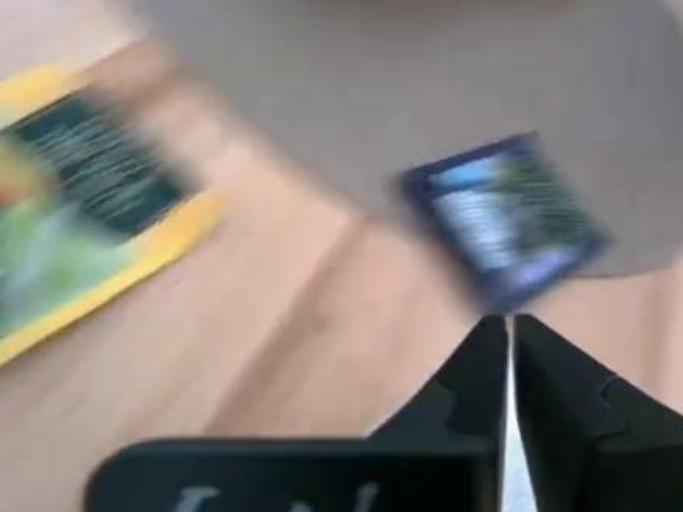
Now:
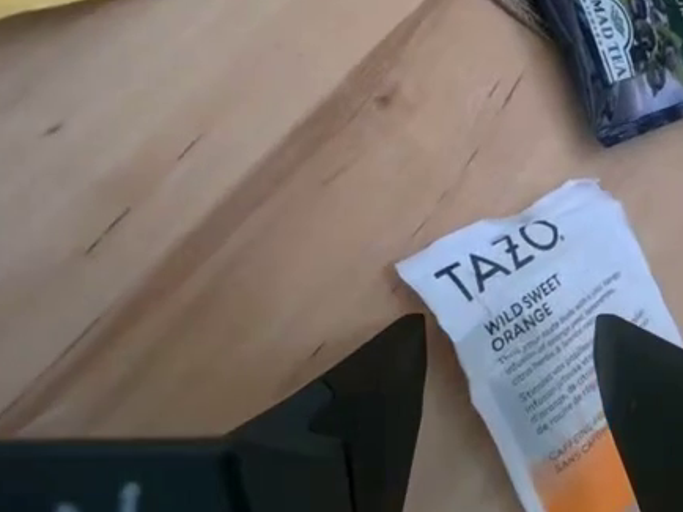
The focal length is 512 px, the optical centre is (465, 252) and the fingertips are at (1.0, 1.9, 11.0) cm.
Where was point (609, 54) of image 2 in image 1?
[489, 248]
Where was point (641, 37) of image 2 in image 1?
[513, 230]
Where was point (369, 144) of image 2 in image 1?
[311, 365]
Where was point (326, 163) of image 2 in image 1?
[278, 387]
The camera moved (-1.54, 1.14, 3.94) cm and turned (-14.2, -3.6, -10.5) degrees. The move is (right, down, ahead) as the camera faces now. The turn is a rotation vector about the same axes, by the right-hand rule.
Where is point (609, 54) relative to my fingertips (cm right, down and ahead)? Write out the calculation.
In image 1: (489, 248)
Lens distortion: small
Without the rotation = (489, 248) rotated by (14.2, 3.6, 10.5) degrees = (535, 126)
Shift in x = 535 − 609 = -74 px
Pixels from centre = 535 − 465 = 70 px
Depth = (focal length × move right − pixels from centre × move ahead) / shift = (512 × (-1.54) − 70 × 3.94) / (-74) = (-788.48 − 275.8) / (-74) = -1064.28 / (-74) = 14.4 cm
Right of the camera = (x − centre x) × depth / focal length = (609 − 465) × 14.4 / 512 = 4.0 cm
Down from the camera = (y − centre y) × depth / focal length = (54 − 252) × 14.4 / 512 = -5.6 cm
Offset = (right, down, depth) − fingertips = (4.0, -5.6, 14.4) − (1.0, 1.9, 11.0) = (3.0, -7.5, 3.4) cm
Between the fingers? no
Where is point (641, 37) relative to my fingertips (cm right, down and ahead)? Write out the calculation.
In image 1: (513, 230)
Lens distortion: small
Without the rotation = (513, 230) rotated by (14.2, 3.6, 10.5) degrees = (564, 112)
Shift in x = 564 − 641 = -77 px
Pixels from centre = 564 − 465 = 99 px
Depth = (focal length × move right − pixels from centre × move ahead) / shift = (512 × (-1.54) − 99 × 3.94) / (-77) = (-788.48 − 390.06) / (-77) = -1178.54 / (-77) = 15.3 cm
Right of the camera = (x − centre x) × depth / focal length = (641 − 465) × 15.3 / 512 = 5.3 cm
Down from the camera = (y − centre y) × depth / focal length = (37 − 252) × 15.3 / 512 = -6.4 cm
Offset = (right, down, depth) − fingertips = (5.3, -6.4, 15.3) − (1.0, 1.9, 11.0) = (4.3, -8.3, 4.3) cm
Between the fingers? no
